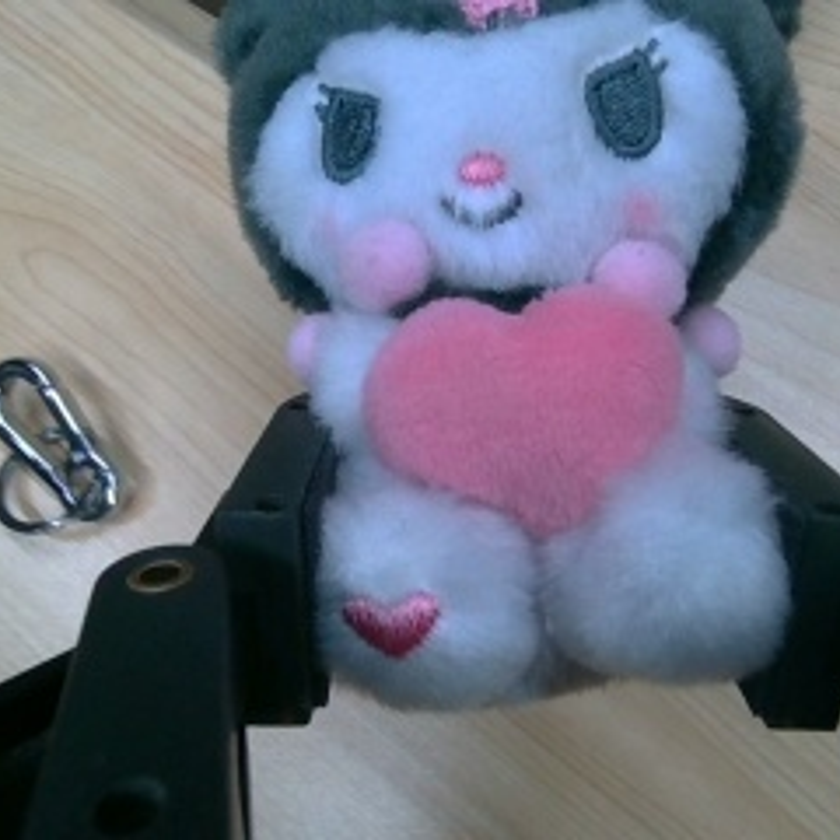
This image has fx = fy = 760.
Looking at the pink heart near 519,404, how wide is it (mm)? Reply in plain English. Around 29 mm across.
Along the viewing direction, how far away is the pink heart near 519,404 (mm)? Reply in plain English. The pink heart near 519,404 sits about 77 mm away.
